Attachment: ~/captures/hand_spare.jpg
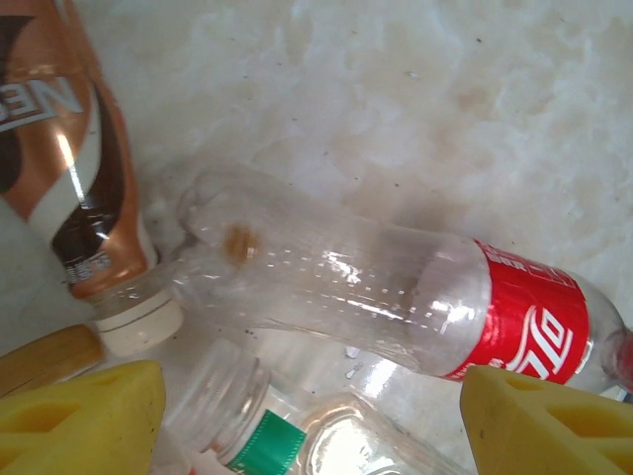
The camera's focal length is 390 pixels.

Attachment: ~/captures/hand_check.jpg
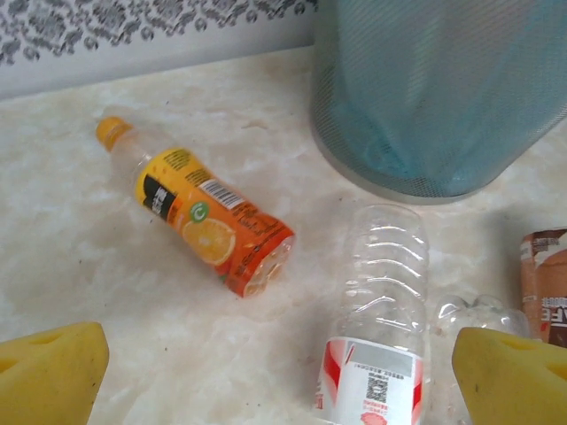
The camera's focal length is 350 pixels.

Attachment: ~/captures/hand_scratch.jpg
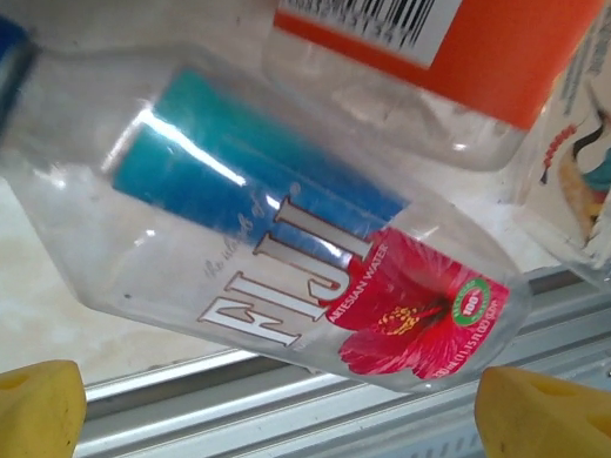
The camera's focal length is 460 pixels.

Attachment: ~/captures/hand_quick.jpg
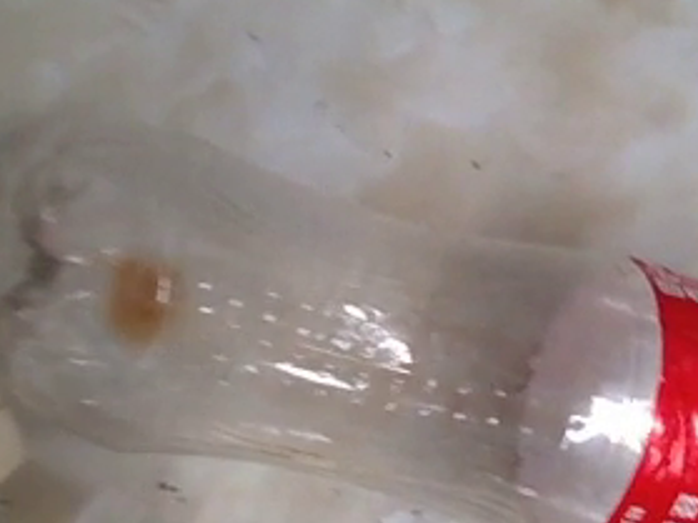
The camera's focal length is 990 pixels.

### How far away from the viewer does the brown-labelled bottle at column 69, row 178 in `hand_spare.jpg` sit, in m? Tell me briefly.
Roughly 0.134 metres from the viewpoint.

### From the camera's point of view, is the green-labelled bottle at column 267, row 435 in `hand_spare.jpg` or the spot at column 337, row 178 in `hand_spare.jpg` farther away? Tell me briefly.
That would be the spot at column 337, row 178 in `hand_spare.jpg`.

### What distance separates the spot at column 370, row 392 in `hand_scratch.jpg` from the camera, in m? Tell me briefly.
The spot at column 370, row 392 in `hand_scratch.jpg` sits about 0.237 metres away.

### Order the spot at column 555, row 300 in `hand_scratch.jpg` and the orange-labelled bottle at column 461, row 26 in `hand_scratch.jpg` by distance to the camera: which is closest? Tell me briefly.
The orange-labelled bottle at column 461, row 26 in `hand_scratch.jpg`, I think.

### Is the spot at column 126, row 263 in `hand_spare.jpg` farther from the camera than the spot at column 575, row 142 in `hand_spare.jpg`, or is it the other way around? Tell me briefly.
Farther: the spot at column 575, row 142 in `hand_spare.jpg`

